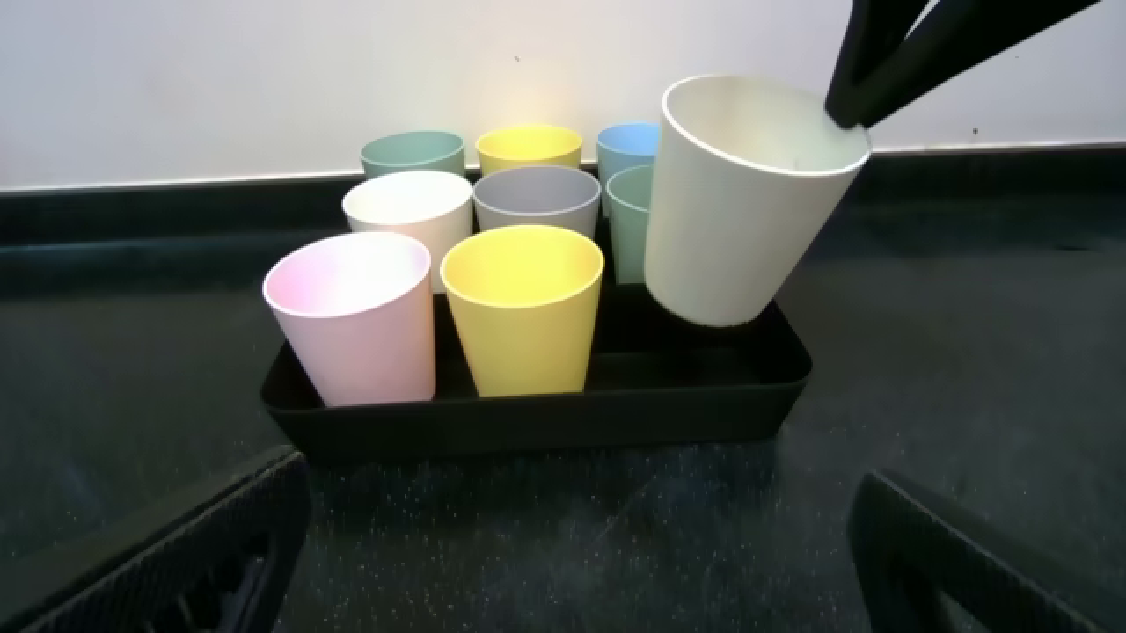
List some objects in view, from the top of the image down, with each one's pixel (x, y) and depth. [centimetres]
- yellow cup: [530, 145], 44.4 cm
- blue cup: [621, 146], 43.1 cm
- green cup: [423, 150], 45.5 cm
- green cup: [628, 192], 37.6 cm
- gray cup: [565, 197], 37.1 cm
- yellow cup: [523, 299], 30.9 cm
- pink cup: [356, 310], 24.4 cm
- black tray: [655, 377], 33.3 cm

